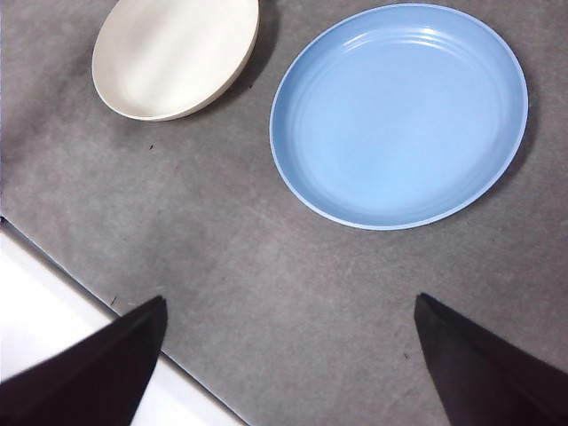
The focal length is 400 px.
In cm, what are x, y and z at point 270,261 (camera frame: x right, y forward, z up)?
(-1.8, 34.1, -4.2)

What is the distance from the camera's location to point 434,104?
1.086ft

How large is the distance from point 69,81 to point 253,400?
424 mm

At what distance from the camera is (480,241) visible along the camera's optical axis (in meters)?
0.295

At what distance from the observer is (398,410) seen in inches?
11.04

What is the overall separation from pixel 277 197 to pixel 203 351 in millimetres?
145

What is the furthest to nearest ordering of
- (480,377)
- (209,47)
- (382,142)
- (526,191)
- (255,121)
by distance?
(209,47) → (255,121) → (382,142) → (526,191) → (480,377)

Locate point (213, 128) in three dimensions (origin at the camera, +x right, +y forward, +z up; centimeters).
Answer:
(-7.7, 39.9, 8.3)

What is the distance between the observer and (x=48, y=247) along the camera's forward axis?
1.384ft

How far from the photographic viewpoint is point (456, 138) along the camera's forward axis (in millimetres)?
317

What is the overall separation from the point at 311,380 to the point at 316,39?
288 mm

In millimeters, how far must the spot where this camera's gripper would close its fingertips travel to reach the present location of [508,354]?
59

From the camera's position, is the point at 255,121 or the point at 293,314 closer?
the point at 293,314

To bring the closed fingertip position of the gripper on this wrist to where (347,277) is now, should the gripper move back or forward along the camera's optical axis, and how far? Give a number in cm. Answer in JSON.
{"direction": "forward", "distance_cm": 19.4}

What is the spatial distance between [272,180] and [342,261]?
99 mm

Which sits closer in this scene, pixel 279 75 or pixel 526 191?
pixel 526 191

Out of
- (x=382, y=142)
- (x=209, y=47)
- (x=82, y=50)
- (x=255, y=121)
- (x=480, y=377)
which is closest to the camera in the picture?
(x=480, y=377)

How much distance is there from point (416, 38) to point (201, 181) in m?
0.233

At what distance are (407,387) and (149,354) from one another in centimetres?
22.7

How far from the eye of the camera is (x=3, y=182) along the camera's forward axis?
472mm

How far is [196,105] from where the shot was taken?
38.0cm

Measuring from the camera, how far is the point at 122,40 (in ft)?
1.552

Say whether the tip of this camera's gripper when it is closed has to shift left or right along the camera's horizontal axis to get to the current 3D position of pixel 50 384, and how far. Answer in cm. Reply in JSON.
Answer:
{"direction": "left", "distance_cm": 4.6}

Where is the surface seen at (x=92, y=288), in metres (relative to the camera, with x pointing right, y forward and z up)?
(-0.192, 0.389, -0.075)

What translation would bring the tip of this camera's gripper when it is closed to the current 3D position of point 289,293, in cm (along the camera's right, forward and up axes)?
(-0.2, 20.5, -3.7)

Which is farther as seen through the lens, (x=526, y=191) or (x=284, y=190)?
(x=284, y=190)

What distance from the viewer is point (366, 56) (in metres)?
0.361
